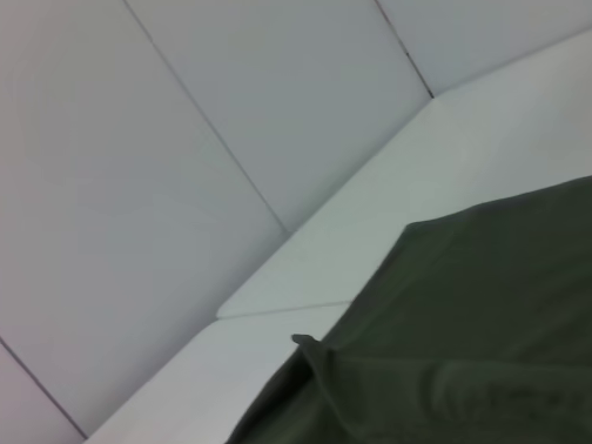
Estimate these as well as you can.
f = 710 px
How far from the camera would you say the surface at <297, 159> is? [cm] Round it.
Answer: around 106 cm
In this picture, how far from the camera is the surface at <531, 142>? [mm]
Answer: around 762 mm
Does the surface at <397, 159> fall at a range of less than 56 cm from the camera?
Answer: no
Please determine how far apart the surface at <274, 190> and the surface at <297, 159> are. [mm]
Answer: around 66 mm
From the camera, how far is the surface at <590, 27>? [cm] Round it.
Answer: around 99 cm
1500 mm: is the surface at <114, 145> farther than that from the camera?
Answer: no
